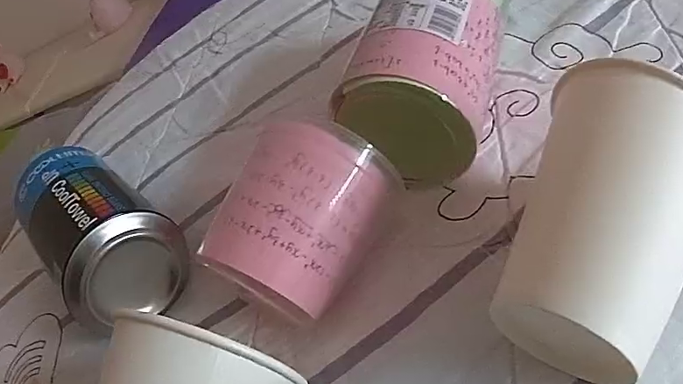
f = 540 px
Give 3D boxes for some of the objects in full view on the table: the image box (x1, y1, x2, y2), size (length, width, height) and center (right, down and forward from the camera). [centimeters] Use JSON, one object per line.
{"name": "pink plastic cup", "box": [197, 121, 403, 321], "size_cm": [7.1, 4.5, 5.6], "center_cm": [-1.3, 1.6, 21.2]}

